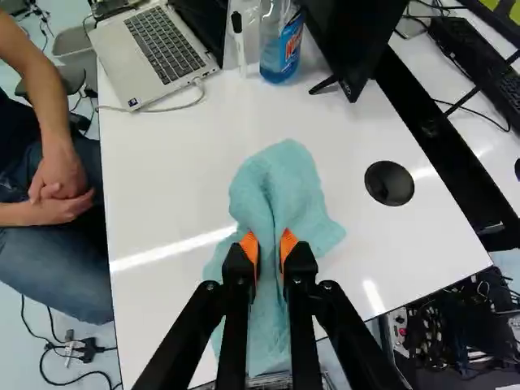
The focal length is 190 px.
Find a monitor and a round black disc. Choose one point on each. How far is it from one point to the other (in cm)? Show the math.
Monitor: at (348, 36), depth ~ 31.6 cm
Round black disc: at (388, 183), depth ~ 35.1 cm
Difference across the image ~ 25.4 cm
Depth difference = 35.1 - 31.6 = 3.5 cm
Distance = sqrt(difference across the image**2 + depth difference**2) = sqrt(25.4**2 + 3.5**2) = 25.6 cm
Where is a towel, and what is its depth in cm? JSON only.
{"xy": [279, 183], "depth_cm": 16.2}
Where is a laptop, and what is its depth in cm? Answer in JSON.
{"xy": [158, 53], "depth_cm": 44.2}
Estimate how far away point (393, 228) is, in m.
0.328
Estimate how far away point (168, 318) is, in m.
0.286
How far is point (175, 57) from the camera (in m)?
0.437
